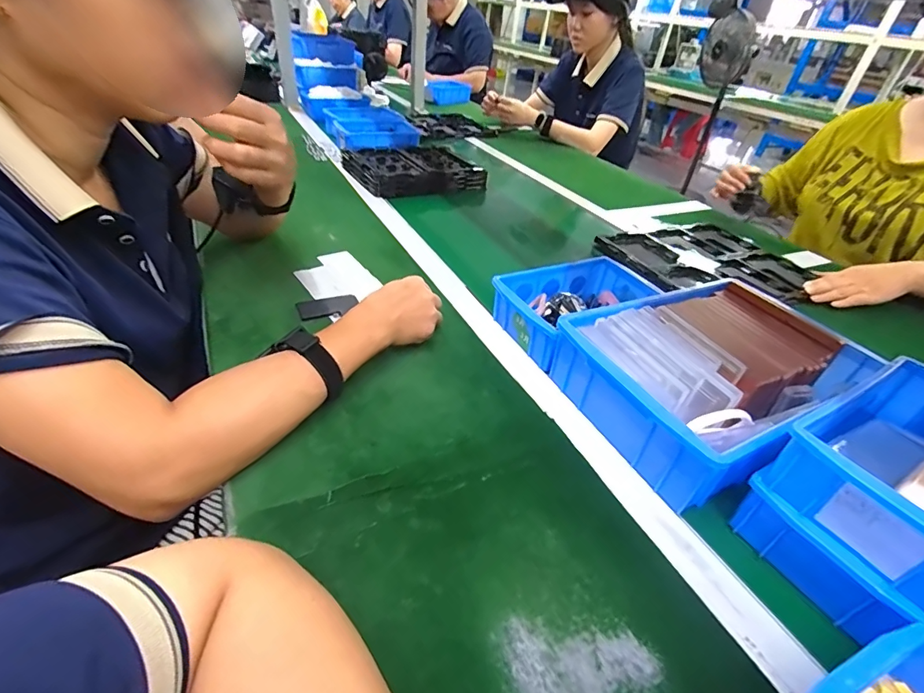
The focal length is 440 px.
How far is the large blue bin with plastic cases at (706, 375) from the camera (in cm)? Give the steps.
Opposite edges: (675, 511), (867, 349)
Physical size ≈ 26.8 cm
Size in pixels = √((867 - 675)² + (511 - 349)²) = 251 px
Depth = focal length · physical size / size in pixels = 440 · 26.8 / 251 = 47.0 cm
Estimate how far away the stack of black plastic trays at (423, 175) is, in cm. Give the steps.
Opposite edges: (351, 175), (483, 168)
Physical size ≈ 31.6 cm
Size in pixels = √((483 - 351)² + (175 - 168)²) = 132 px
Depth = focal length · physical size / size in pixels = 440 · 31.6 / 132 = 105.3 cm
